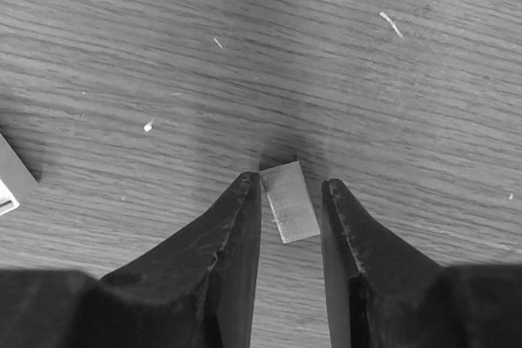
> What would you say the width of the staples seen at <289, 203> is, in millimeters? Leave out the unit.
13
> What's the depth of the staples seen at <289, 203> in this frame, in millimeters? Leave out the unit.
155
